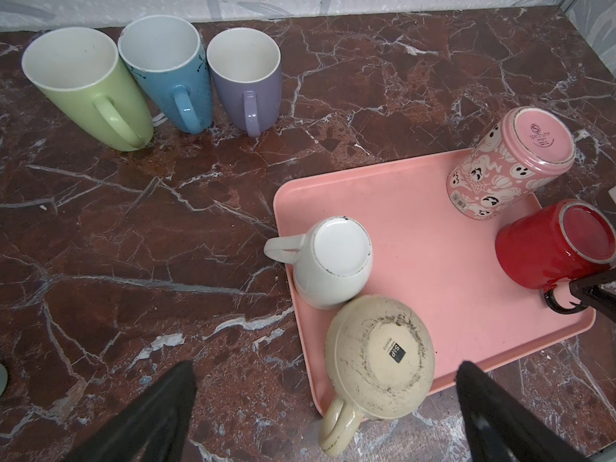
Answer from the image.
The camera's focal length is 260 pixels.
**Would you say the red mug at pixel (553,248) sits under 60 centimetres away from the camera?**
yes

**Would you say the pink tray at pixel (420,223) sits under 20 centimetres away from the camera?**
no

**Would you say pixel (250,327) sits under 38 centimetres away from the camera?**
yes

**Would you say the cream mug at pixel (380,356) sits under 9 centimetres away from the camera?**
no

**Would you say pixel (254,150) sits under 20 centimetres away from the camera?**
no

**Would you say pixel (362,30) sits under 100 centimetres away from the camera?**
yes

